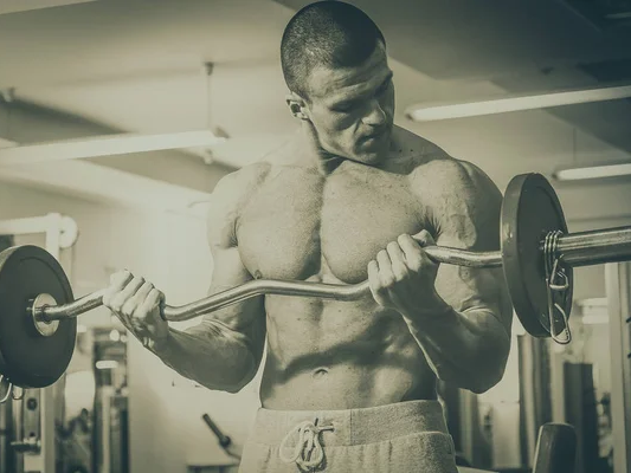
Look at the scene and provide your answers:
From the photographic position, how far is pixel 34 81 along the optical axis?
6036 mm

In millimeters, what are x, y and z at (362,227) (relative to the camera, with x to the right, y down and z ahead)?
(93, -17, 2017)

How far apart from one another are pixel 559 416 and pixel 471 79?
3.22 meters

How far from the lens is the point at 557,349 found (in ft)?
27.0

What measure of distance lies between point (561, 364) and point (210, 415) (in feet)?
9.37

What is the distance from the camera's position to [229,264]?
7.14 feet

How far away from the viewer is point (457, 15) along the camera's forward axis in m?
4.87

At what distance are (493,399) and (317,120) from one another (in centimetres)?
663

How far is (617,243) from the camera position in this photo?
5.11 ft

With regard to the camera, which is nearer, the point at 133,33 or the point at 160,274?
the point at 133,33

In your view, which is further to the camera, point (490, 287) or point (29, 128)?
point (29, 128)

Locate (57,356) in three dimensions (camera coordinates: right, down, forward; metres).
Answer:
(-0.56, 0.26, 2.26)

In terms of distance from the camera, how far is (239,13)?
194 inches

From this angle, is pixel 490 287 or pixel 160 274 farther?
pixel 160 274

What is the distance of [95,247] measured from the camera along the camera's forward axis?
8.30m

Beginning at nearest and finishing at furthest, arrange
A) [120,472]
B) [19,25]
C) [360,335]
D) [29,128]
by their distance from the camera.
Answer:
1. [360,335]
2. [19,25]
3. [29,128]
4. [120,472]

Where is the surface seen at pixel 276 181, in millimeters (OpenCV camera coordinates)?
(-82, -115, 2155)

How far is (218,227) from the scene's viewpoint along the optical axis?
7.22 ft

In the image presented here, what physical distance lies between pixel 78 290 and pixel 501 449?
356 centimetres

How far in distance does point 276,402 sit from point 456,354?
433 millimetres

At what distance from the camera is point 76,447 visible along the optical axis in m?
7.58

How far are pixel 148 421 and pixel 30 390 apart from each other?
9.68ft

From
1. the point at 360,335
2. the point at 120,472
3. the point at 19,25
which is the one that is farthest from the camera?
the point at 120,472
